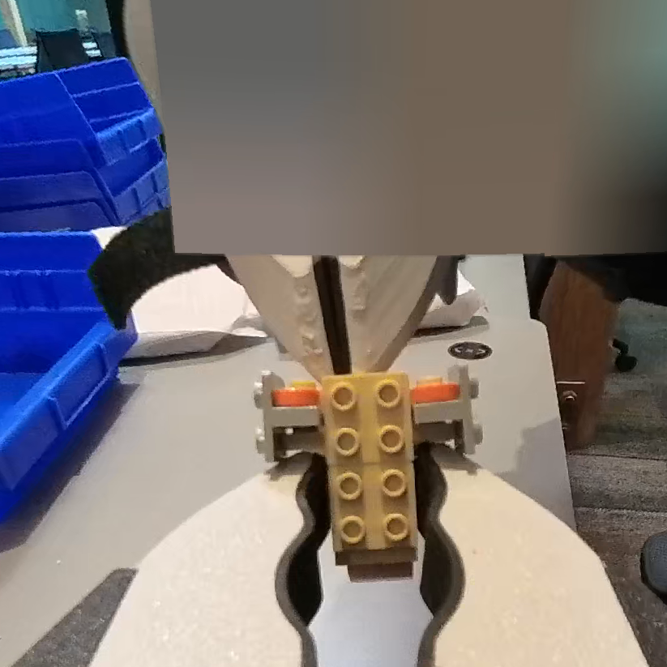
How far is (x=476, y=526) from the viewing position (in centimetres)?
9.6

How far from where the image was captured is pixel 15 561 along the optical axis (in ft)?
1.06

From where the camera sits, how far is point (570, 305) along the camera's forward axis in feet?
5.81

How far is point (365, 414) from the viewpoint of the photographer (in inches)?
4.63

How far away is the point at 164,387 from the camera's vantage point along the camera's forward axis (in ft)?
1.66

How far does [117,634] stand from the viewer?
76 millimetres
